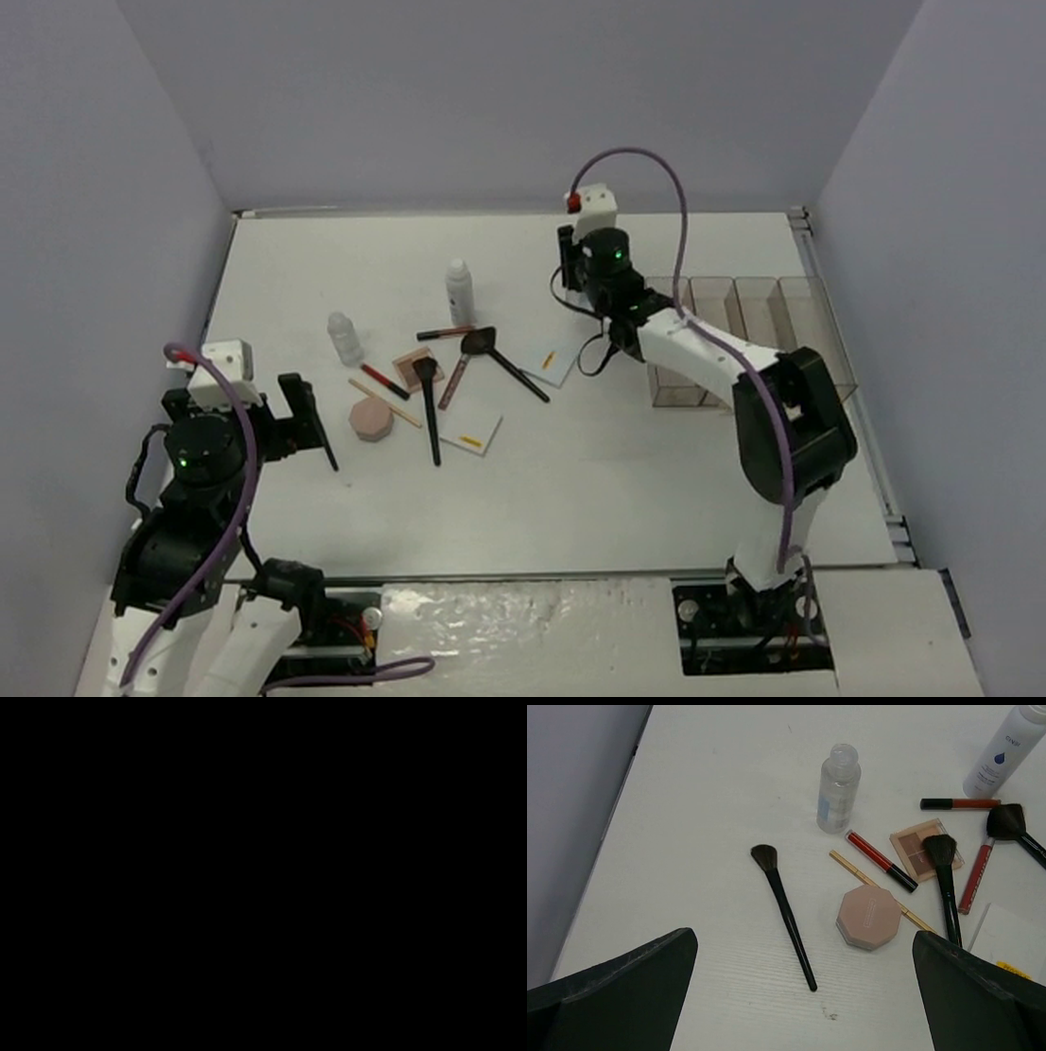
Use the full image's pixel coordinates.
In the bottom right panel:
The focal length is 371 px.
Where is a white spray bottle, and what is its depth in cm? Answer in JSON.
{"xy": [1011, 742], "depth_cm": 38.3}
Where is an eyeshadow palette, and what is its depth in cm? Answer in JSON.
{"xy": [916, 850], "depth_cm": 43.6}
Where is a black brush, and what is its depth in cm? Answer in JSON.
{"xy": [784, 917], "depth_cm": 39.8}
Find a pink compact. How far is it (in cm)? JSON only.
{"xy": [868, 919], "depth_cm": 38.0}
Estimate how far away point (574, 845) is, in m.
0.42
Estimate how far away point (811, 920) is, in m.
0.41
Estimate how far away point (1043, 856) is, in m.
0.44
